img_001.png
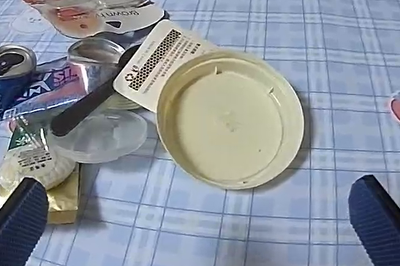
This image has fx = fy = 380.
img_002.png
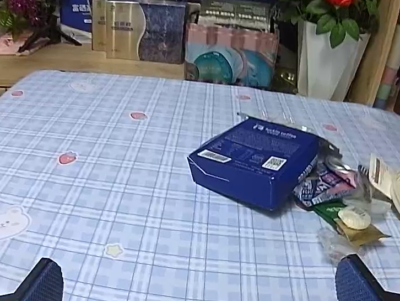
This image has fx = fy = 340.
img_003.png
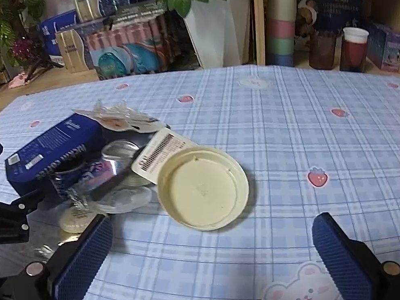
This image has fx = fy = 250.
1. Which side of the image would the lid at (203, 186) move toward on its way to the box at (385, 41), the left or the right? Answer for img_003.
right
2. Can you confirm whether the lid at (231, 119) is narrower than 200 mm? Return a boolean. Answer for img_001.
True
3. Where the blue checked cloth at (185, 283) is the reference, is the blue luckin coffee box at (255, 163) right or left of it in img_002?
right
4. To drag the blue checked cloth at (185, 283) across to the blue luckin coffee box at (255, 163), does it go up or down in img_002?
up
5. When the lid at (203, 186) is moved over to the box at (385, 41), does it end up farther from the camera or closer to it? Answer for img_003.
farther
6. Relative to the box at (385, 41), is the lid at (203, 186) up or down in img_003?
down
